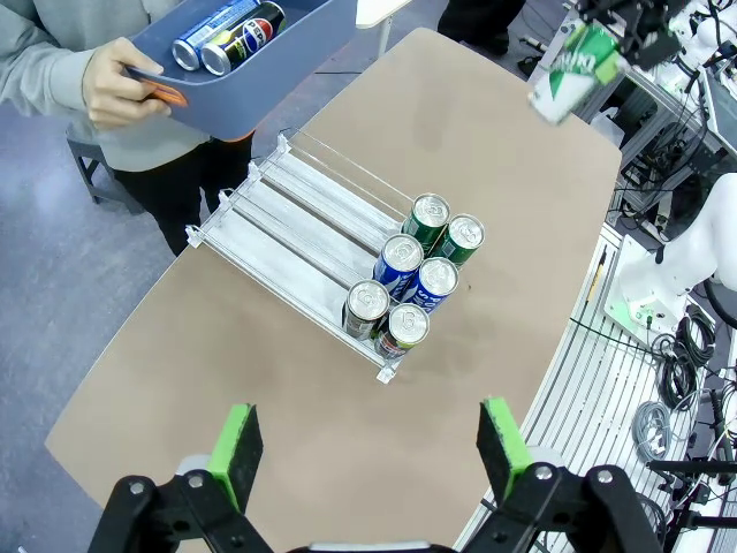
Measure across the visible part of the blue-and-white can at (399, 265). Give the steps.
Real size ≈ 4.8 cm
Edge pixels: (380, 253), (414, 274)
Apparent size = √((414 - 380)² + (274 - 253)²) = 40 px
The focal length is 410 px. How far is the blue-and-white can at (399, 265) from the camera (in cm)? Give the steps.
Depth = focal length · real size / apparent size = 410 · 4.8 / 40 = 49.2 cm
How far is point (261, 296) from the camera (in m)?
0.610
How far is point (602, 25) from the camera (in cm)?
33.7
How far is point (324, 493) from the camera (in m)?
0.523
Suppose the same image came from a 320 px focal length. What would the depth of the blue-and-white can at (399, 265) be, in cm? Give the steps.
Depth = focal length · real size / apparent size = 320 · 4.8 / 40 = 38.4 cm
